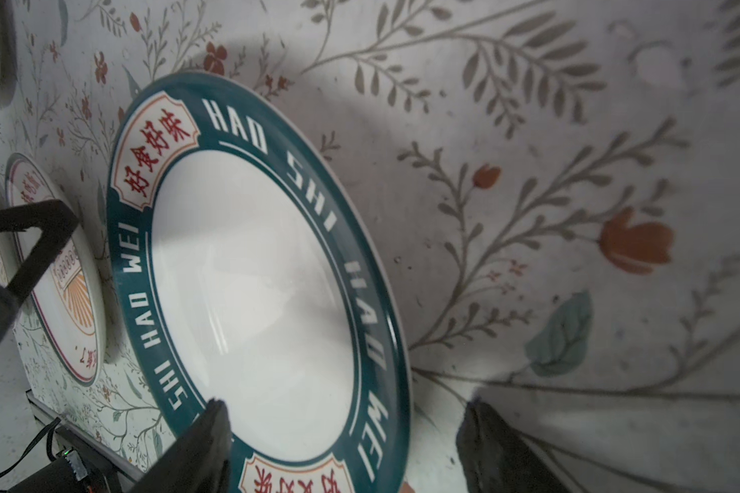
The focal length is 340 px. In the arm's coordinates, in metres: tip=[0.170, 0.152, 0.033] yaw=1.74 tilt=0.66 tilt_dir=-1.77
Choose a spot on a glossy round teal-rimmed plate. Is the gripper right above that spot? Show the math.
Glossy round teal-rimmed plate: pixel (254, 291)
Where the gripper would land: (377, 396)
Gap right in the picture ≈ -0.062 m
Gap up in the picture ≈ 0.016 m
Picture right, in the arm's axes = (cos(yaw), sin(yaw)) = (cos(1.74), sin(1.74)) = (-0.168, 0.986)
Picture up, in the arm's axes = (-sin(yaw), cos(yaw)) = (-0.986, -0.168)
Move = gap right × picture right + gap up × picture up = -0.062 × (-0.168, 0.986) + 0.016 × (-0.986, -0.168) = (-0.005, -0.064) m
Target = tip + move = (0.170, 0.152) + (-0.005, -0.064) = (0.165, 0.088) m
Length of the move = √((-0.005)² + (-0.064)²) = 0.064 m
Lined up (within 0.02 m)? 0.064 ≥ 0.02, so no
